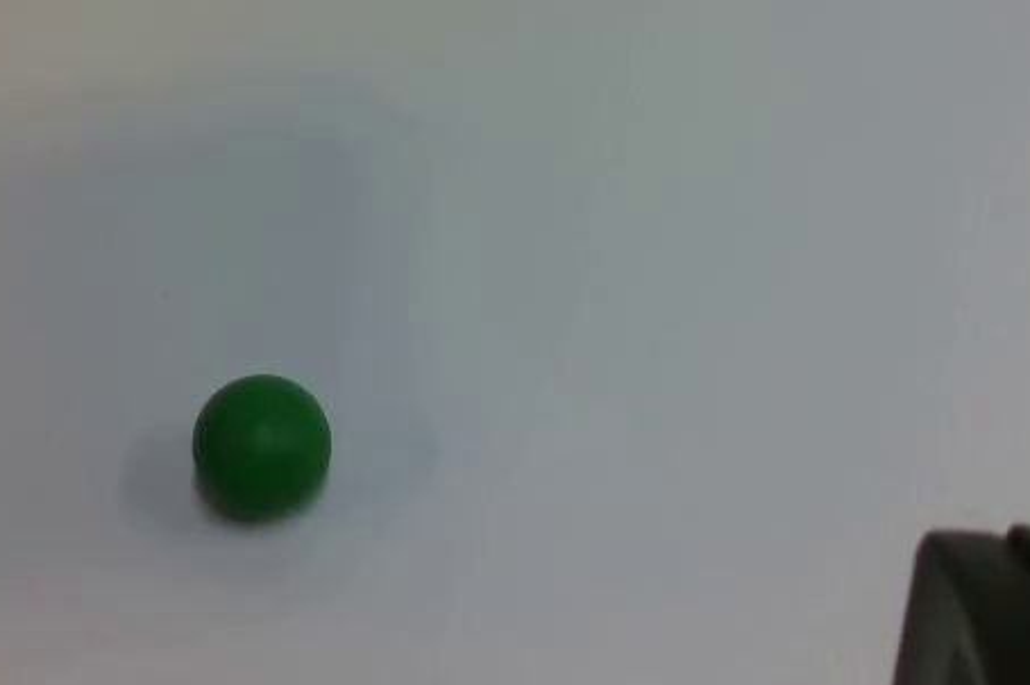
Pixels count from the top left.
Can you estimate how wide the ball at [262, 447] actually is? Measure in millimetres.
I'd estimate 43 millimetres.

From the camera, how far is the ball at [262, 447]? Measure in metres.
It's roughly 0.423 metres from the lens.

